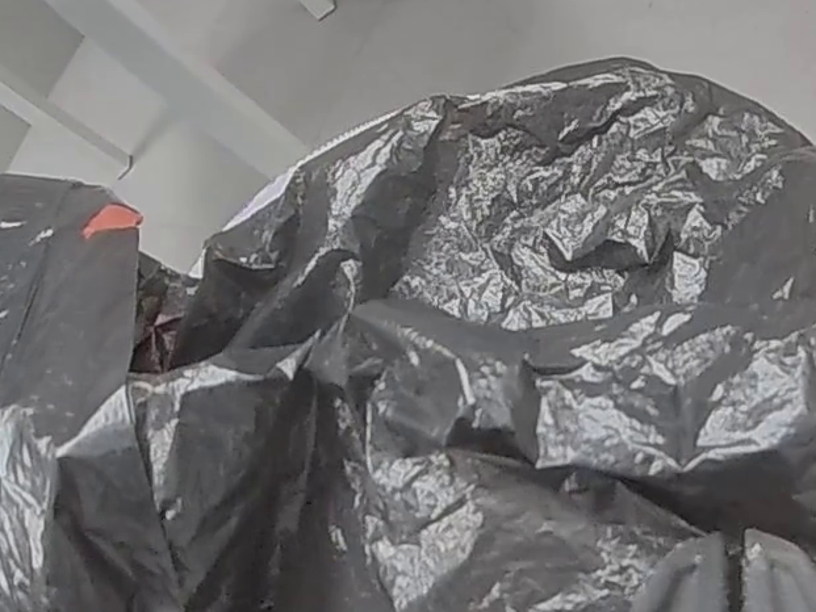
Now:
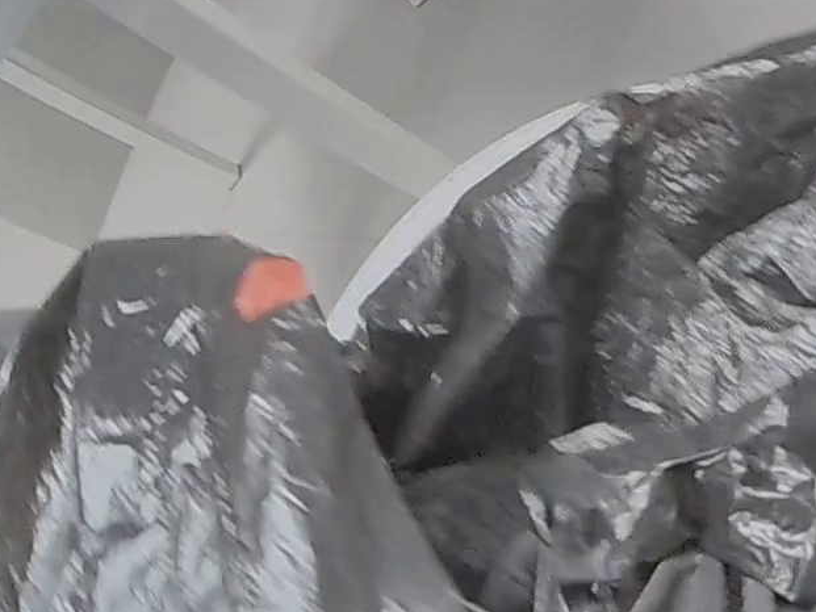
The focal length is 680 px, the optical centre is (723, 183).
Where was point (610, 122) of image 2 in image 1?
[432, 119]
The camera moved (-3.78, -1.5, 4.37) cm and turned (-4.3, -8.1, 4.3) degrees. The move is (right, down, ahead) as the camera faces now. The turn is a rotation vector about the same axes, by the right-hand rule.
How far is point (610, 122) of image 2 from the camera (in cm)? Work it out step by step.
In image 1: (432, 119)
Lens distortion: too large to triangulate
Depth by eye ≈ 18.1 cm
